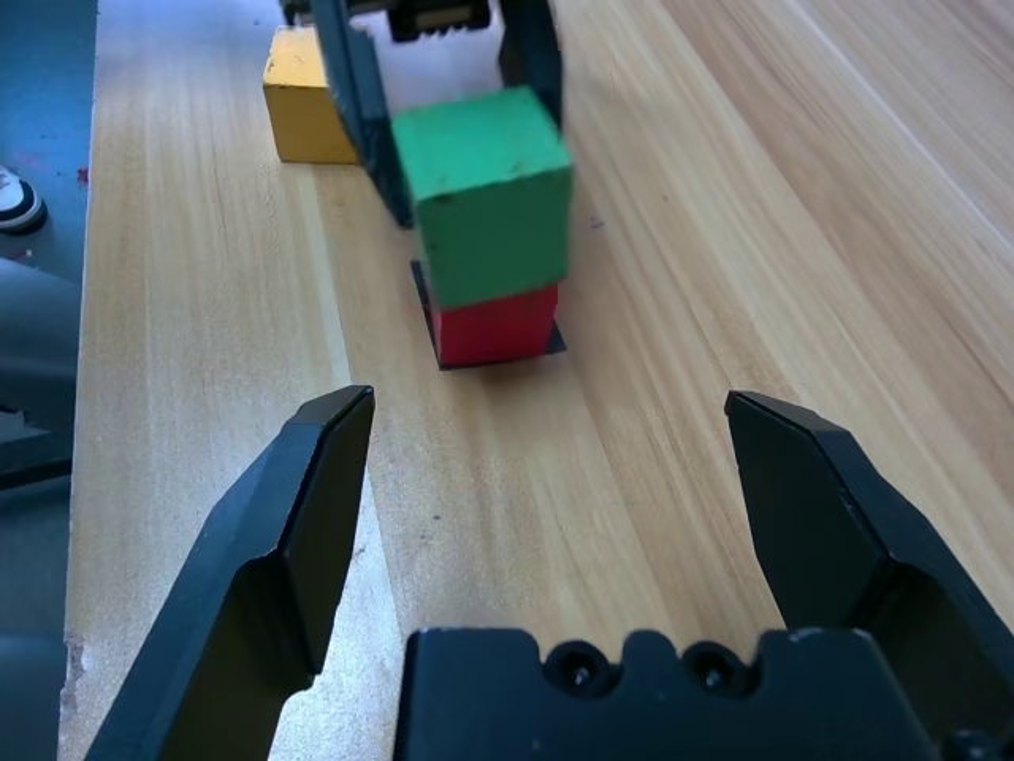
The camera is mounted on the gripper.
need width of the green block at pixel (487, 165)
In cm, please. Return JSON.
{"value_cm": 4.0}
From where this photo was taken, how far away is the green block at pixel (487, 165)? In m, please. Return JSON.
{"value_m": 0.156}
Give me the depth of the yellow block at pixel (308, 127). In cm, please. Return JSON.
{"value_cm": 26.1}
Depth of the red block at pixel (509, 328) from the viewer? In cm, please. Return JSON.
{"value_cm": 21.6}
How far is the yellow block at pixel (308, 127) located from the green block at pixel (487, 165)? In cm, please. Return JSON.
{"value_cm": 14.1}
